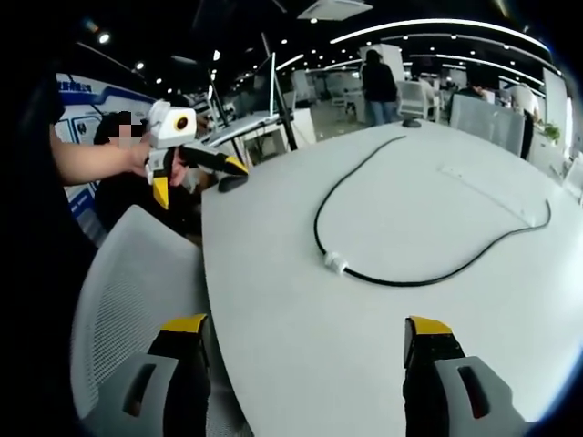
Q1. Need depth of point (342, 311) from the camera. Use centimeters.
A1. 20.4

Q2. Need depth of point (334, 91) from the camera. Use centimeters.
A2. 408.1

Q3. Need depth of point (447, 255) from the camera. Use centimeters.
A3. 21.6

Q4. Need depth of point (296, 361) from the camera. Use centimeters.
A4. 16.8

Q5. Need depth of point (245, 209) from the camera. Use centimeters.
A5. 42.8

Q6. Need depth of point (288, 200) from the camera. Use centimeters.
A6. 41.4

